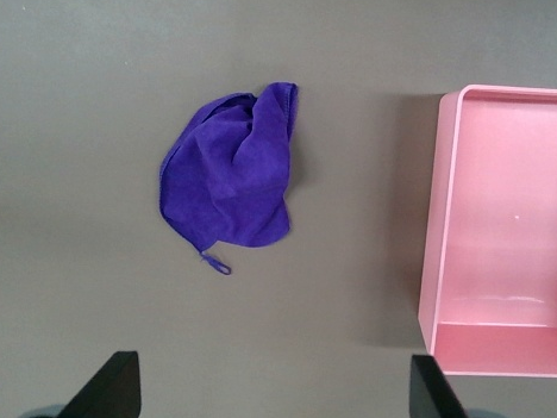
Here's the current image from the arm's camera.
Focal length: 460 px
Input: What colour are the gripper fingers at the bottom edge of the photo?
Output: The gripper fingers are black.
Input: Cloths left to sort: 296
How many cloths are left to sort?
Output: 296 cloths
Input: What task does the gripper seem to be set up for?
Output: Probably putting the cloth in the bin.
Input: How much distance separates the camera from the pink bin at (x=438, y=267) (centimetres)?
Output: About 49 centimeters
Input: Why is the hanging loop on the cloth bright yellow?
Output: It isn't; the loop is purple.
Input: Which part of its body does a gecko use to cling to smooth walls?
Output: A gecko clings to smooth walls with its toe pads.
